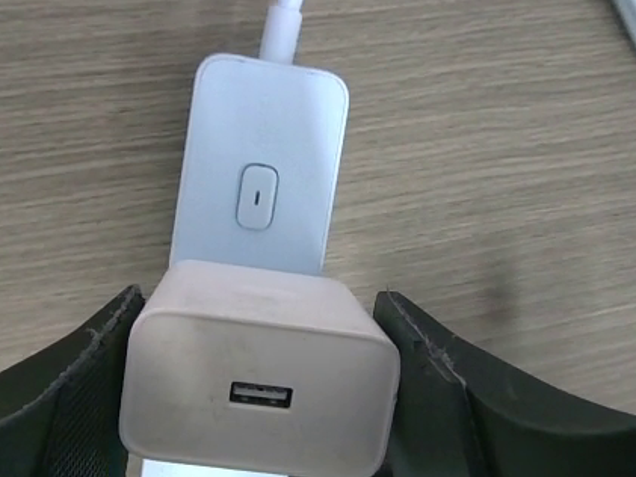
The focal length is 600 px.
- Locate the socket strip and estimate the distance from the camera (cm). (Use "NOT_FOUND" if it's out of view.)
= [256, 178], 16.5 cm
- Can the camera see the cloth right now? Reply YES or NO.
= NO
